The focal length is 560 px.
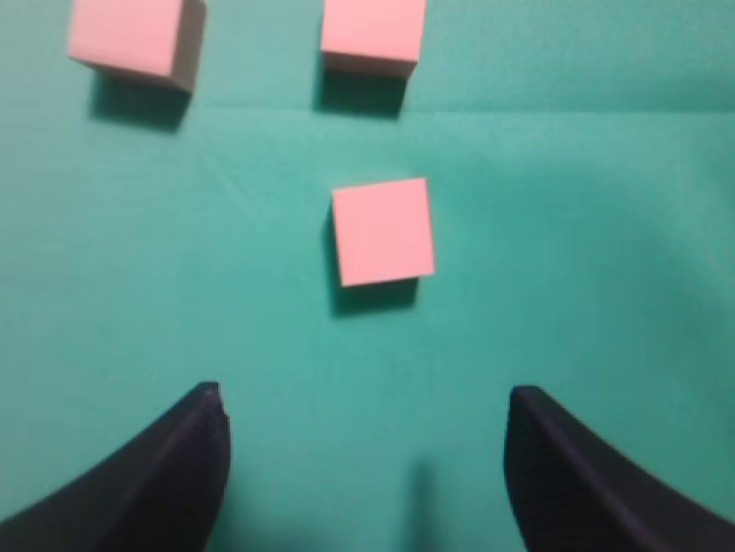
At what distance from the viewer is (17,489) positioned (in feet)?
0.679

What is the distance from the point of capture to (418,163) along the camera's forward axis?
20.0 centimetres

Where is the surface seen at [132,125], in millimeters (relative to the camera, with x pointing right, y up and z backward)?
(-81, 44, -193)

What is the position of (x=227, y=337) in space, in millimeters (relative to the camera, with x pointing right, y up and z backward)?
(-51, -30, -204)

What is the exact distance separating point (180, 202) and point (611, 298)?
0.159m

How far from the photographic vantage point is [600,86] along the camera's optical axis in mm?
201

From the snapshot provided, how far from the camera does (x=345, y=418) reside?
0.209 m

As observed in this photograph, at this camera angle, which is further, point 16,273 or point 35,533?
point 16,273

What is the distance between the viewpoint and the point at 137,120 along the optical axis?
193 mm

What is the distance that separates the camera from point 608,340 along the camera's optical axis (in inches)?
8.31

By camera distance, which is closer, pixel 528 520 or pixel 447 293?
pixel 528 520

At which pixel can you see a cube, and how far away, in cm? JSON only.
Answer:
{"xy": [381, 230], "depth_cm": 17.1}

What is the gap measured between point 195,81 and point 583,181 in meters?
0.140

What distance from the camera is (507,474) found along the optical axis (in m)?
0.118

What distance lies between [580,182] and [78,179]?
0.176 meters

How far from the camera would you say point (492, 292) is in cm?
20.7

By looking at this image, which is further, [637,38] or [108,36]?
[637,38]

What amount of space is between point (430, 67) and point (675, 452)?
6.74 inches
